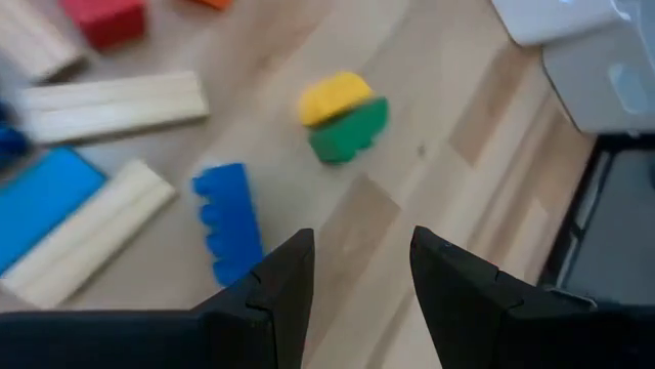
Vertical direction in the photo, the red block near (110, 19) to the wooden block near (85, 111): down.
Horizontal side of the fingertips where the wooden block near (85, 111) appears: left
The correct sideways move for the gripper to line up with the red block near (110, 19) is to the left.
